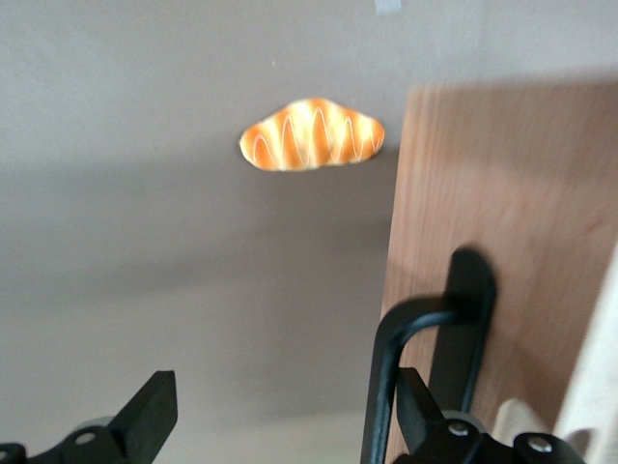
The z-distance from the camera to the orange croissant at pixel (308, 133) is 328 mm.
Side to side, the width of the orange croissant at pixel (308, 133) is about 61 mm.
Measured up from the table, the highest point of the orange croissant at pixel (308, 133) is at 37 mm.
